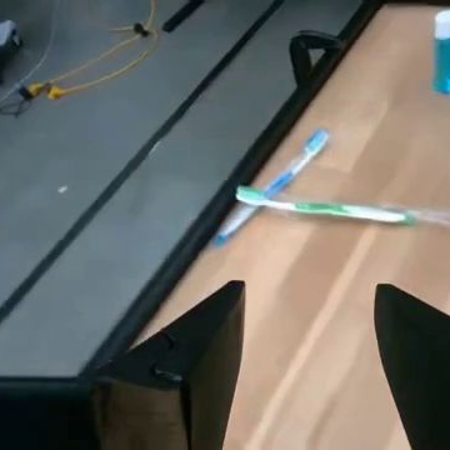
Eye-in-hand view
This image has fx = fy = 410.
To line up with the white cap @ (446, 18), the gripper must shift right.
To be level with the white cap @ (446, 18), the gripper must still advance 378 mm.
